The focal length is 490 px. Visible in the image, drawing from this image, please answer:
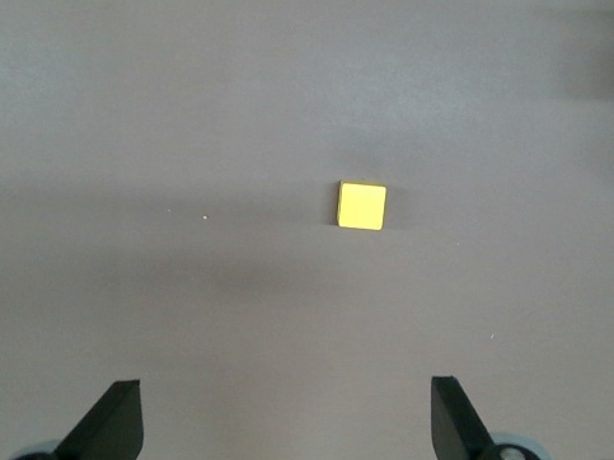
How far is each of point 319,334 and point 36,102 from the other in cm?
45.0

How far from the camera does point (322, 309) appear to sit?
2.054 feet

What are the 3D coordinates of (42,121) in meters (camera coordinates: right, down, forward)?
(-0.322, -0.133, 0.597)

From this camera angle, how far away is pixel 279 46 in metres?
0.569

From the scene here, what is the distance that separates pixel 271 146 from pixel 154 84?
0.158 m

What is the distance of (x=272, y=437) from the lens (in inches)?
26.06

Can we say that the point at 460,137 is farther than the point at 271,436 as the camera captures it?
No

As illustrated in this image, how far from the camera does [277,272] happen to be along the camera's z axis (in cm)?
62.0

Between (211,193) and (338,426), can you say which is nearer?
(211,193)

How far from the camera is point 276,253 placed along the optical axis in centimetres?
61.5

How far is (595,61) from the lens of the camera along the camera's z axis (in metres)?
0.555

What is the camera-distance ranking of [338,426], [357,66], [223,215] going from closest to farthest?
[357,66] < [223,215] < [338,426]

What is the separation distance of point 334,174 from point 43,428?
515 mm

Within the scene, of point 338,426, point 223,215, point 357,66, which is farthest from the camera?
point 338,426

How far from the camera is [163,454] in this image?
26.50 inches

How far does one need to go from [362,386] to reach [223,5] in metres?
0.501

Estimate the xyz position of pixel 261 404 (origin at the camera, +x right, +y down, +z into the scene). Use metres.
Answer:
(-0.059, 0.228, 0.654)

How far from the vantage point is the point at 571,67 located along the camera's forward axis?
1.831ft

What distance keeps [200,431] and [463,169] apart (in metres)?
0.479

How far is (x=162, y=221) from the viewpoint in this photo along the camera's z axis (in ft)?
2.015

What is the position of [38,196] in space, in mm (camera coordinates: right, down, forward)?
(-333, -42, 615)

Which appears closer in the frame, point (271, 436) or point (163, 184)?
point (163, 184)

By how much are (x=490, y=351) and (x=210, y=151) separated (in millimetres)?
431
